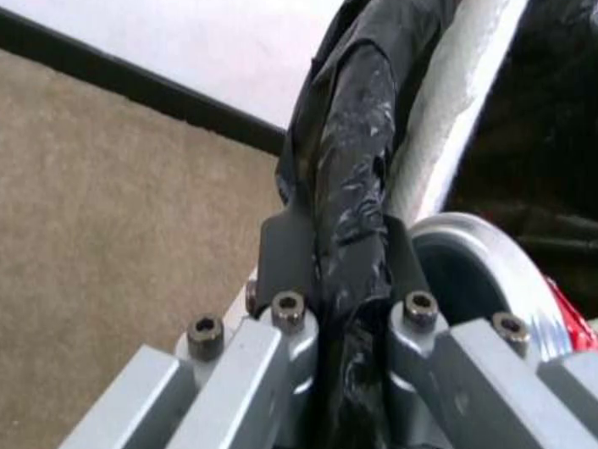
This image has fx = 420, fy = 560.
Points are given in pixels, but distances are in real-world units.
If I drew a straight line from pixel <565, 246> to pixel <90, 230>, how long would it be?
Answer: 52.8 cm
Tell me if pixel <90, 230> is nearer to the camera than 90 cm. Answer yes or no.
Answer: Yes
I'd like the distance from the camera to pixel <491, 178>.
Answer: 20.4 cm
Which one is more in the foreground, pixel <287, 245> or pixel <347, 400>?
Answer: Pixel <347, 400>
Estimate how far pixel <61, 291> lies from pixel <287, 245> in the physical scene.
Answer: 47.8 cm
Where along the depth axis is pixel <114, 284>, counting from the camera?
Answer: 52.9 cm
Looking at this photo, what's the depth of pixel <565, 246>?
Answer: 20.6 cm
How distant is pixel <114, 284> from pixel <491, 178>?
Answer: 47.2 cm
